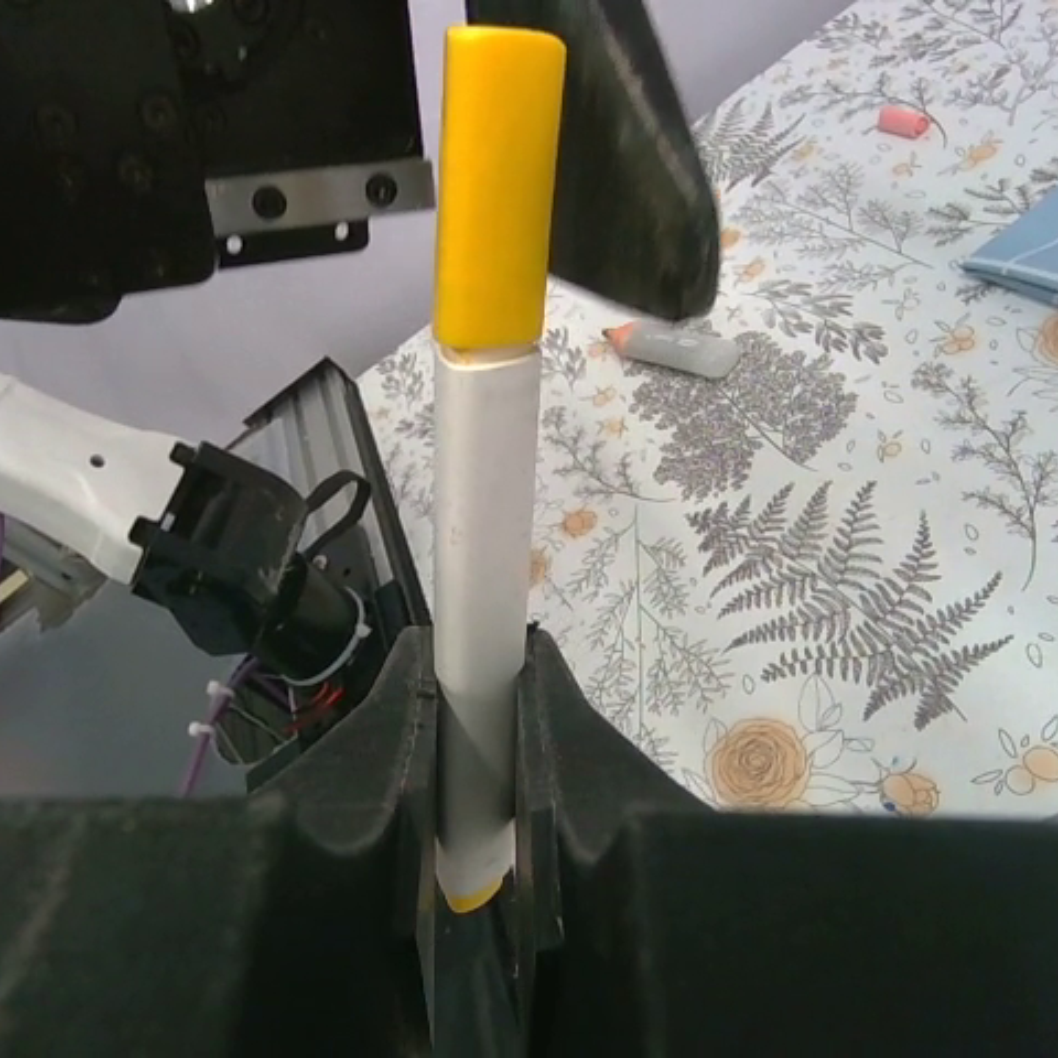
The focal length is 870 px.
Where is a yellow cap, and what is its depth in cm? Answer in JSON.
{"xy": [503, 78], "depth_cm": 8.1}
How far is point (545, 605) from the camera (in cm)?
45.5
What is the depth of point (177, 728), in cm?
57.1
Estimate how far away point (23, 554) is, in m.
0.74
